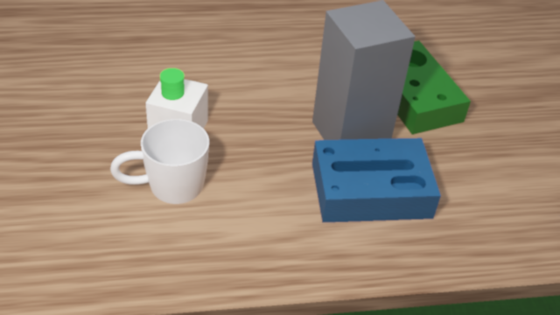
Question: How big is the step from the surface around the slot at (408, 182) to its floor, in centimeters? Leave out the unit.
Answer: 1.3

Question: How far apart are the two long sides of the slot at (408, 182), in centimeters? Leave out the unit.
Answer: 2.3

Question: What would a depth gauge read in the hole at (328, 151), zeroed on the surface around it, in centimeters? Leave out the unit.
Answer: 0.9

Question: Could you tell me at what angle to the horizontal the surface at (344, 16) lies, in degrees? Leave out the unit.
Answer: 0

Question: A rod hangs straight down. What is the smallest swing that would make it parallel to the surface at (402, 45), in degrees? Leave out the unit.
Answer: 0

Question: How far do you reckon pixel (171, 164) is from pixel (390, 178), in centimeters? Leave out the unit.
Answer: 28.1

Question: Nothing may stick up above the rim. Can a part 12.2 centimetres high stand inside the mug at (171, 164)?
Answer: Nope

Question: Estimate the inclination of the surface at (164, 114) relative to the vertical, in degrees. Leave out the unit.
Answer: 0

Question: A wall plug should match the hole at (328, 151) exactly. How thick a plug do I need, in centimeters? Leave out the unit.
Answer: 1.5

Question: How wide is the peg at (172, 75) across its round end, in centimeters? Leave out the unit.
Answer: 3.1

